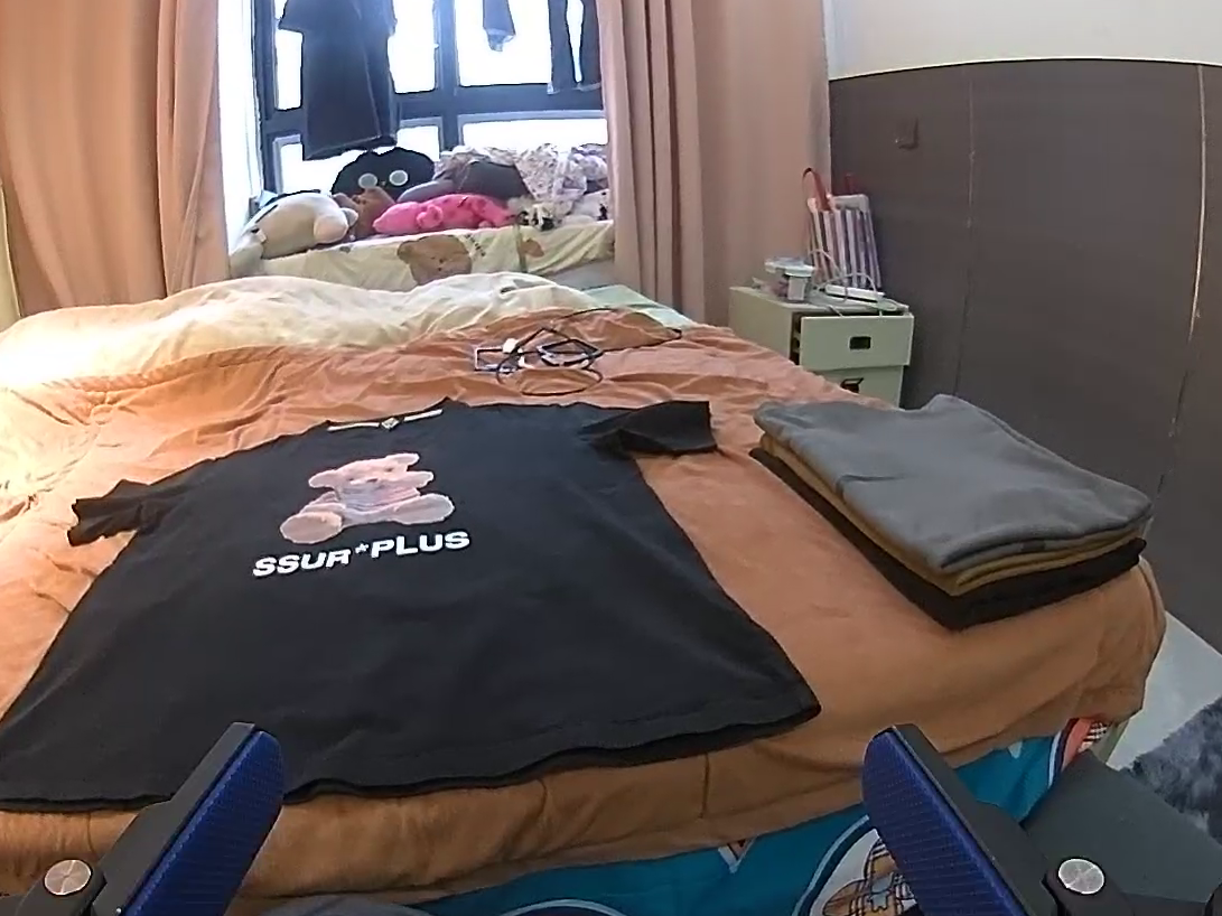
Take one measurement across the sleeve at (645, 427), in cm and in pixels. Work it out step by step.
True size ~ 15.7 cm
Edge pixels: (581, 430), (711, 425)
Apparent size = sqrt((711 - 581)**2 + (430 - 425)**2) = 130 px
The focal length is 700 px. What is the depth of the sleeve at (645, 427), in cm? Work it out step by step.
Distance = focal length * true size / apparent size = 700 * 15.7 / 130 = 84.5 cm
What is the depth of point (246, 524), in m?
0.659
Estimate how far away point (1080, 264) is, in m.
1.161
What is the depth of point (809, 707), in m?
0.393
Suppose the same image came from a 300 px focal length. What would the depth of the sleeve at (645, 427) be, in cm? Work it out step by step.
Distance = focal length * true size / apparent size = 300 * 15.7 / 130 = 36.2 cm
